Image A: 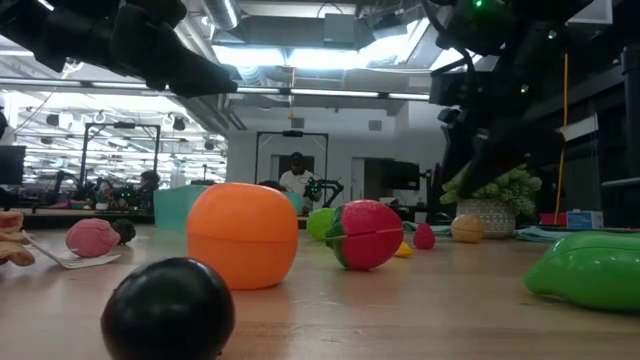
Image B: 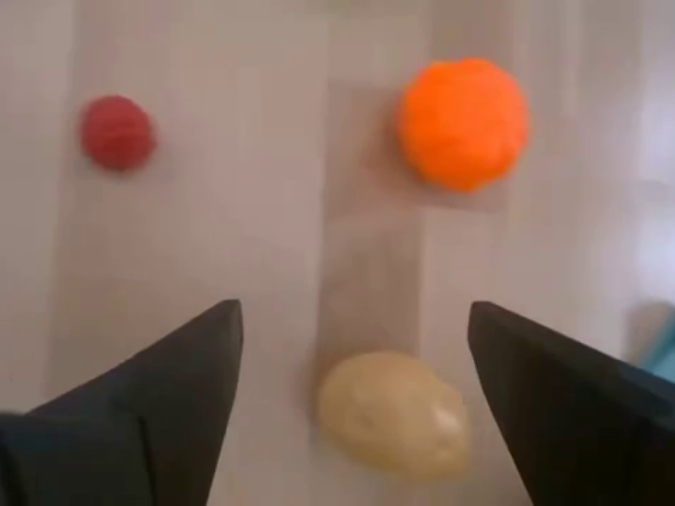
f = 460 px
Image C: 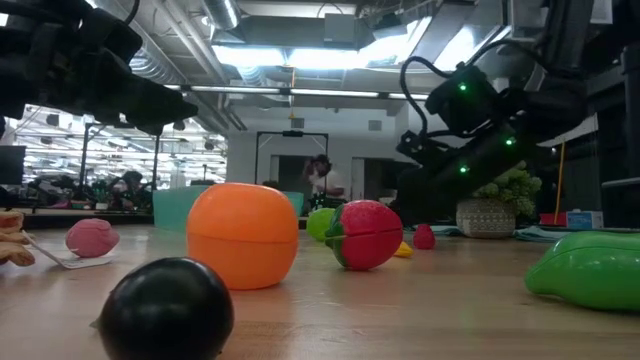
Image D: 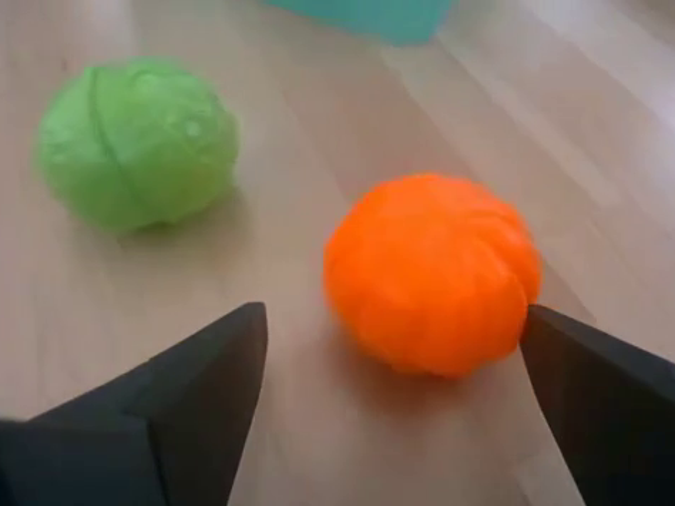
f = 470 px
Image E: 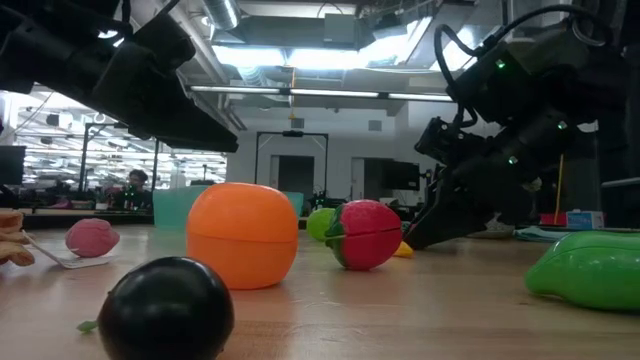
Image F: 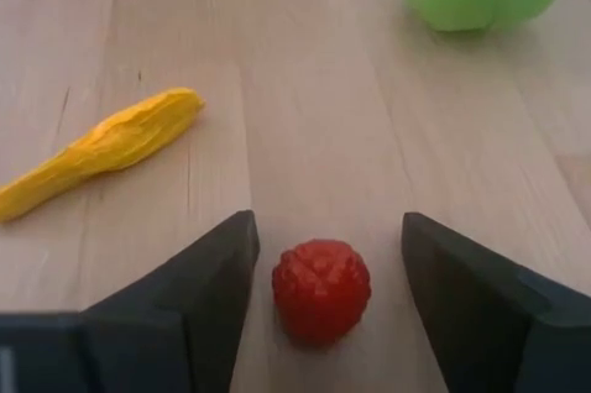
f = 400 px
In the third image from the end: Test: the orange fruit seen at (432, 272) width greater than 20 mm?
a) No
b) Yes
b
